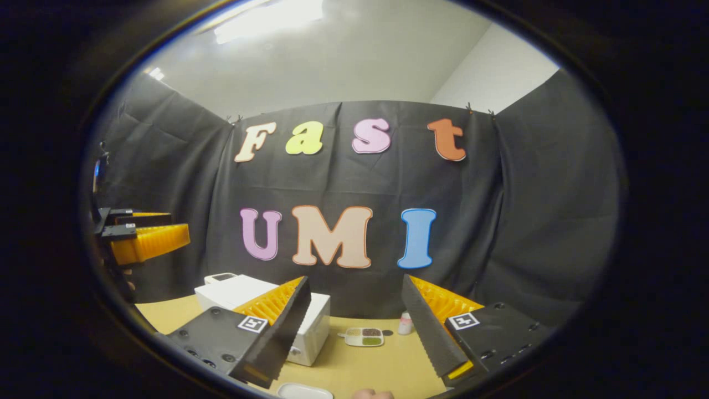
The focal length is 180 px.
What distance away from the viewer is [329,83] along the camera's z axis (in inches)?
60.83

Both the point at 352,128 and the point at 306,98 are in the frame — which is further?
the point at 306,98

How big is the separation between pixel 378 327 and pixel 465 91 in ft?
6.406

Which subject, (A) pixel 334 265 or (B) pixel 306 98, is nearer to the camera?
(A) pixel 334 265

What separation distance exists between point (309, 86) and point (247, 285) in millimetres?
2154

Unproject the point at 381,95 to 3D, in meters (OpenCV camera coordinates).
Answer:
(0.308, -1.493, 1.764)

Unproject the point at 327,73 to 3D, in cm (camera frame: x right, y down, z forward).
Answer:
(-30.0, -155.6, 138.6)

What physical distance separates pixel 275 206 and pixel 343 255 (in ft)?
1.368

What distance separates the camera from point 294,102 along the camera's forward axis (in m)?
1.860

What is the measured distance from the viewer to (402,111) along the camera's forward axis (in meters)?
0.805

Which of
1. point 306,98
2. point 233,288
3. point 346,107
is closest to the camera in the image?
point 233,288

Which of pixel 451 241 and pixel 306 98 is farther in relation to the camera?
pixel 306 98

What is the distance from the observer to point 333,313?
70.9 cm

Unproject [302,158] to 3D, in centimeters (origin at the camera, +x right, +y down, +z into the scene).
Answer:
(-26.5, -25.3, 81.7)

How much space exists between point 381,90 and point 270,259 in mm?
2167

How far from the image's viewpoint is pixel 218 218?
818mm

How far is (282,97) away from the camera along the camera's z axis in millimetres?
1698

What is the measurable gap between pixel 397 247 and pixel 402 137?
1.911 feet

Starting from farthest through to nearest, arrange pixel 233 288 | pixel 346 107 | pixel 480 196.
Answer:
pixel 346 107, pixel 480 196, pixel 233 288

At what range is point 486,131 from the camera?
0.722m

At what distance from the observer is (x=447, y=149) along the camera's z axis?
748 mm

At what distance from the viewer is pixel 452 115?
2.554 feet

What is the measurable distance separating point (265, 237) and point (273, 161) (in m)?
0.442
